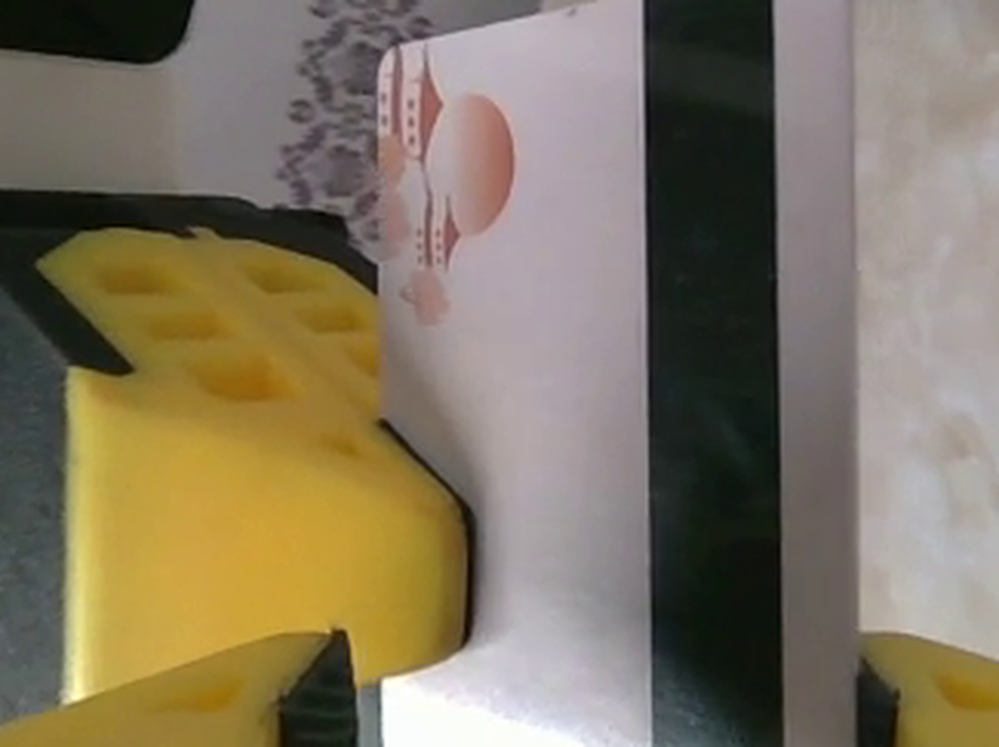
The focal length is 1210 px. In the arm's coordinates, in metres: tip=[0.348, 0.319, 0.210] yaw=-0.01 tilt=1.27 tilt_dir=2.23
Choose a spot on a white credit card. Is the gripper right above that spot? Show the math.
White credit card: pixel (585, 407)
Spot straight below the gripper: (601, 691)
Error right in the image ≈ 0.006 m
Error up in the image ≈ 0.021 m
Image right, in the arm's axes = (cos(yaw), sin(yaw)) = (cos(-0.01), sin(-0.01)) = (1.000, -0.010)
Image up, in the arm's axes = (-sin(yaw), cos(yaw)) = (0.010, 1.000)
Move = error right × image right + error up × image up = 0.006 × (1.000, -0.010) + 0.021 × (0.010, 1.000) = (0.006, 0.021) m
New position = tip + move = (0.348, 0.319) + (0.006, 0.021) = (0.354, 0.340) m
Length of the move = √(0.006² + 0.021²) = 0.022 m
Lined up (within 0.02 m)? 0.022 ≥ 0.02, so no
